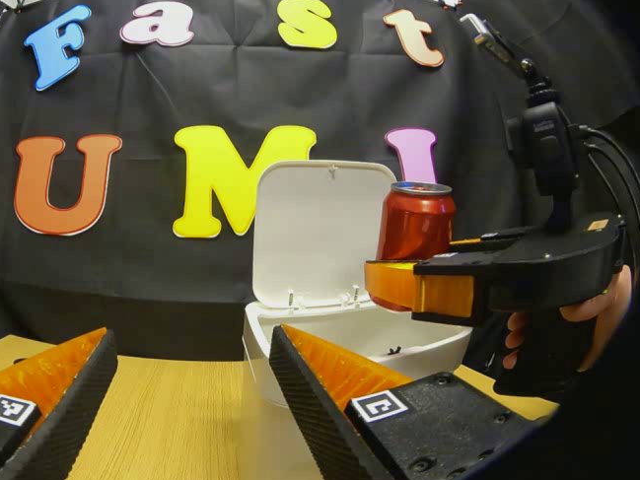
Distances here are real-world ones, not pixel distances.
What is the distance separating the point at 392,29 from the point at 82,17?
38.31 inches

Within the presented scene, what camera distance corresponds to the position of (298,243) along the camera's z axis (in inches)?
14.26

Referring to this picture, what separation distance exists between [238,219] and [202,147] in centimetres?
20.5

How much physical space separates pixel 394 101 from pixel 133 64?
724mm

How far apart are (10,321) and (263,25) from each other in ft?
3.714

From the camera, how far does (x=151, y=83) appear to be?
0.597 metres

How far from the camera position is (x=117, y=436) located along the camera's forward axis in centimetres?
30.8

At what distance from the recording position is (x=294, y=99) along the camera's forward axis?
725 mm

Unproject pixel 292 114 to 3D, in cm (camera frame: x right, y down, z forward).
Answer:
(-5.2, -34.7, 72.6)

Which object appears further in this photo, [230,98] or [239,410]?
[230,98]

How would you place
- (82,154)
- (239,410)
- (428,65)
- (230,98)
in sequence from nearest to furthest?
1. (239,410)
2. (82,154)
3. (230,98)
4. (428,65)

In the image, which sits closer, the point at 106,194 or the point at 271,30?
the point at 106,194

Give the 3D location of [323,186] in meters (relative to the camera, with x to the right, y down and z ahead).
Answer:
(0.006, -0.068, 0.358)

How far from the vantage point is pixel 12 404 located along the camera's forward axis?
1.76 inches

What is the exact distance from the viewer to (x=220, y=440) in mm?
371

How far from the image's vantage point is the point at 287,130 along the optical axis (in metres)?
0.717

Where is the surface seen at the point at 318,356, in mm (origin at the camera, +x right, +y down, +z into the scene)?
(3, 57, 130)

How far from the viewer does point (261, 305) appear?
0.364 m

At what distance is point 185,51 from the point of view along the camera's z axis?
61.4 centimetres

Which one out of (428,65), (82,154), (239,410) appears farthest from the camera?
(428,65)

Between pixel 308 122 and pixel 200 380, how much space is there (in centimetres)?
70.6

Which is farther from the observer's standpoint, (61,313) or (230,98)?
(230,98)

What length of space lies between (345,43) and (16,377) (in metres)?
1.003
